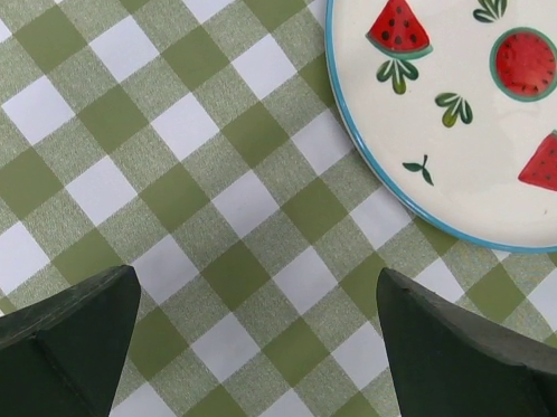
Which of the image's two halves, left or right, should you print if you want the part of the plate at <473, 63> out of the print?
Left
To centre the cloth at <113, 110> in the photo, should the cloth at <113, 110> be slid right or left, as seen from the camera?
Right
